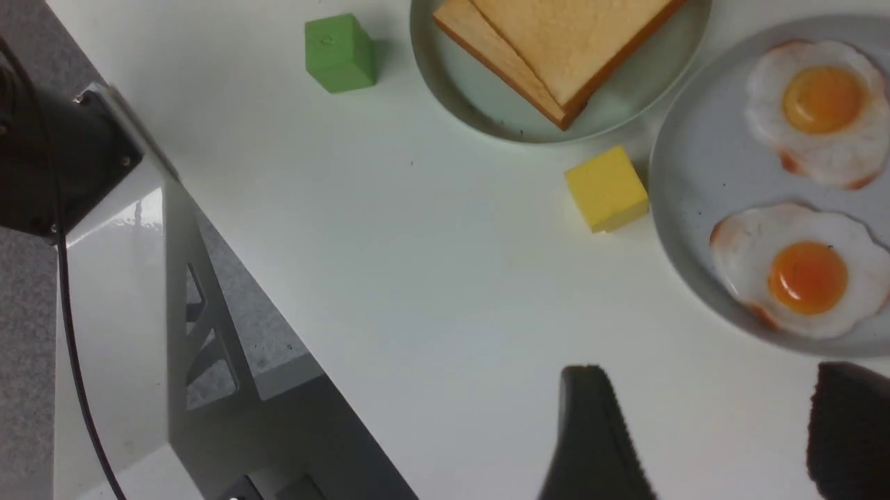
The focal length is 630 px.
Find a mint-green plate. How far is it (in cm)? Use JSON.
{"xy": [468, 87], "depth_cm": 41.8}
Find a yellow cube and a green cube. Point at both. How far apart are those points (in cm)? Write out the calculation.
Yellow cube: at (607, 188), depth ~ 35.0 cm
Green cube: at (341, 67), depth ~ 41.2 cm
Gap in the image plane ~ 18.1 cm
Depth gap = 41.2 - 35.0 = 6.2 cm
Straight-line distance = sqrt(gap in the image plane**2 + depth gap**2) = sqrt(18.1**2 + 6.2**2) = 19.1 cm
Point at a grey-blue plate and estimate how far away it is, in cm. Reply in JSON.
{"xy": [718, 176], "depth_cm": 36.6}
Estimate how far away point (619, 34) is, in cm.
36.0
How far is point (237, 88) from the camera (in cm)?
47.2
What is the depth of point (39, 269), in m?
1.42
